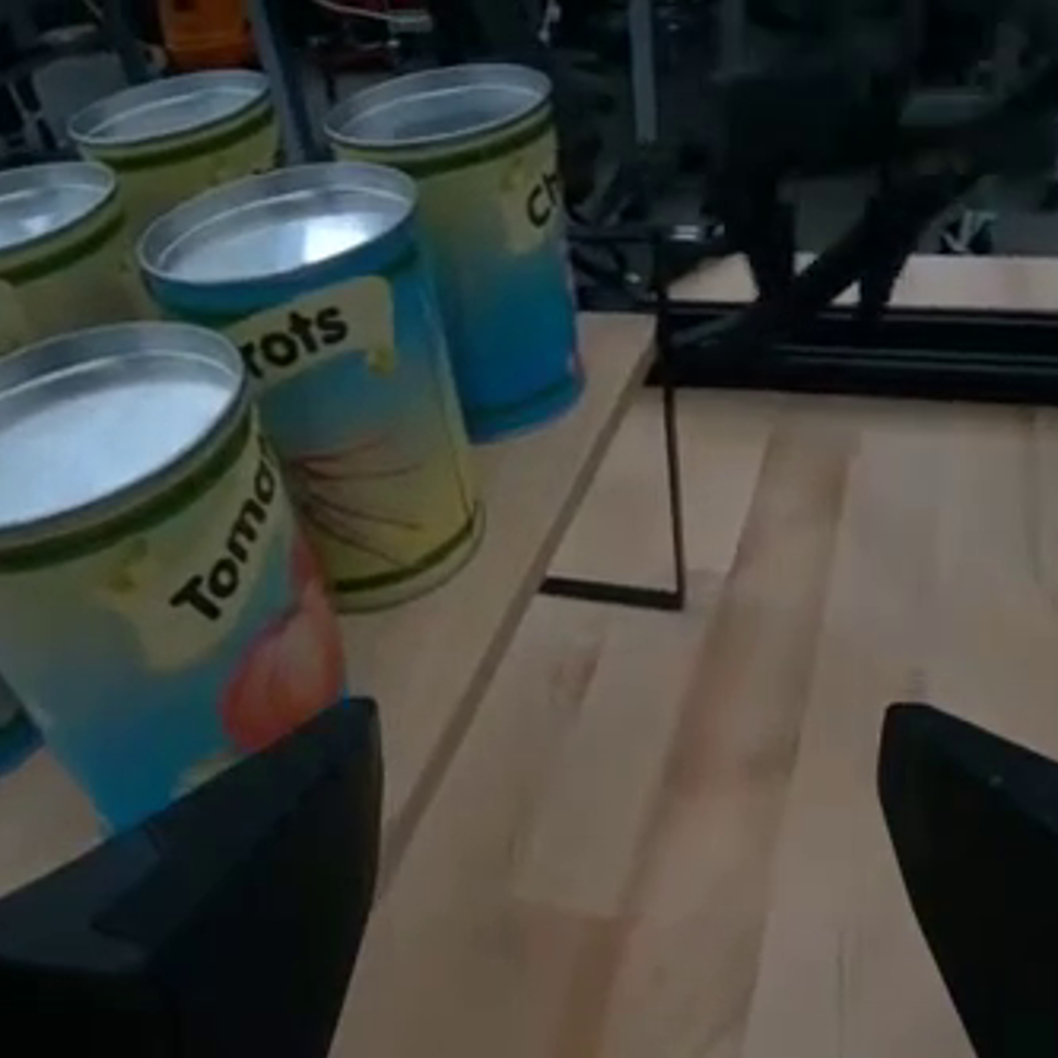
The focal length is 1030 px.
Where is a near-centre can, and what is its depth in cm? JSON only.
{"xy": [281, 262], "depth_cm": 22.9}
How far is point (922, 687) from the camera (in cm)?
43.0
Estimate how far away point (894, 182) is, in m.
0.462
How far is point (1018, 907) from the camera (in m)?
0.082
